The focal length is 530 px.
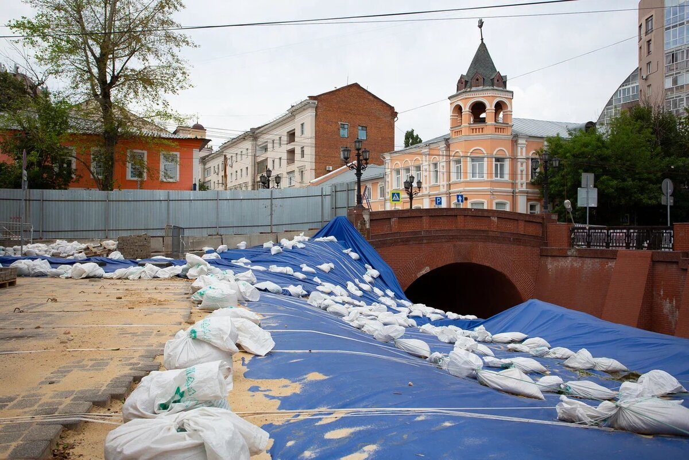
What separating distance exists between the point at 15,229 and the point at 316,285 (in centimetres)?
1322

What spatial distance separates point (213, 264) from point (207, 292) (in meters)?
5.35

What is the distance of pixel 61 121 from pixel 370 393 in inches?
858

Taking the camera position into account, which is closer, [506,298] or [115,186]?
[506,298]

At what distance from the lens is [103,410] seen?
380 cm

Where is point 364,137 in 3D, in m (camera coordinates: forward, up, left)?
(49.47, 8.65, -1.91)

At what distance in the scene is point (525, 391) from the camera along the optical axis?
5887mm

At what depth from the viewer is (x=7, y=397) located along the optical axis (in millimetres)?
3939

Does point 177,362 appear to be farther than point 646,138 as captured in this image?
No

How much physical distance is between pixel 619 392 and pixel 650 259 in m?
13.0

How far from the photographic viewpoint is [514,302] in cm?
2253

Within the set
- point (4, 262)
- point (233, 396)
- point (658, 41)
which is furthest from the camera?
point (658, 41)

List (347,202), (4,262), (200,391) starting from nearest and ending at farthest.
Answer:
(200,391) < (4,262) < (347,202)

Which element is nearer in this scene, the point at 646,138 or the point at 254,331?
the point at 254,331

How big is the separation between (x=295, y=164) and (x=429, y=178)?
1415cm

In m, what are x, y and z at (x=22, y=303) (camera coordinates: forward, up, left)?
(8.27, -1.15, 5.03)

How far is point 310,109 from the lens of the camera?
46344 millimetres

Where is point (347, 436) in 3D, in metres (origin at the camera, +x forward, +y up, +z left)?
(3.62, -1.41, -0.02)

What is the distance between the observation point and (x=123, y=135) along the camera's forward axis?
75.4 ft

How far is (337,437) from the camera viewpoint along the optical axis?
3.58m

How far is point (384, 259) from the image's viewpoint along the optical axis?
19547 mm

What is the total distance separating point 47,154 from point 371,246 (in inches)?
638

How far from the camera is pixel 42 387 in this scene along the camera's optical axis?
4.19 m
